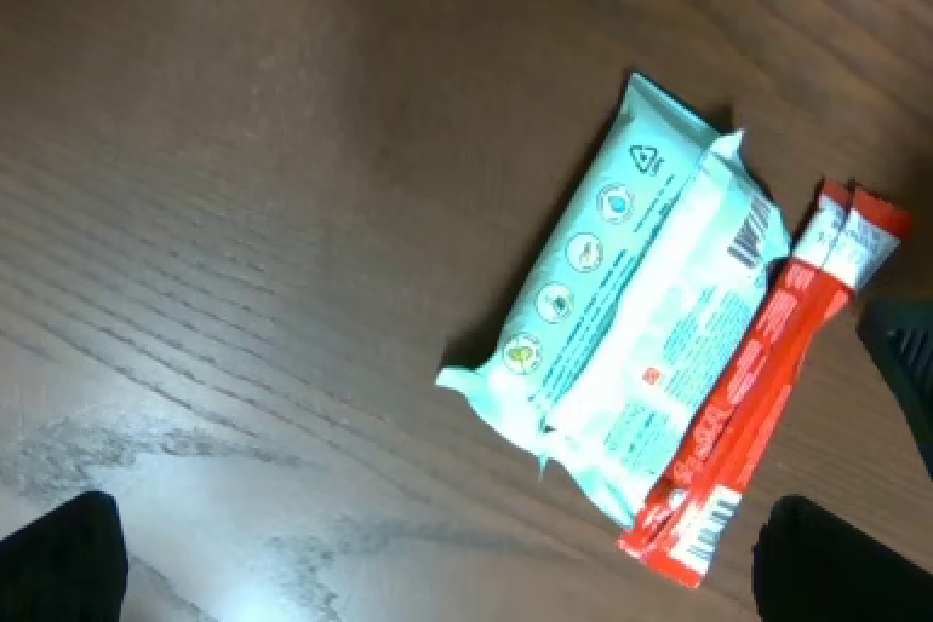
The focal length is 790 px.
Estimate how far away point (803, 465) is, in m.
0.294
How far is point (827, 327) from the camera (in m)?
0.289
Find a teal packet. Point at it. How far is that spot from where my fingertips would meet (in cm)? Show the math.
Where the fingertips would meet: at (426, 538), depth ≈ 9.5 cm
Teal packet: at (648, 284), depth ≈ 25.3 cm
Forward = object depth - fingertip depth = 25.3 - 9.5 = 15.8 cm
Right of the fingertips ≈ 7.0 cm
Down from the fingertips ≈ -2.6 cm
Straight-line distance = √(forward² + right² + down²) = √(15.8² + 7.0² + (-2.6)²) = 17.5 cm
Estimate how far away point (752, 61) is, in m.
0.275
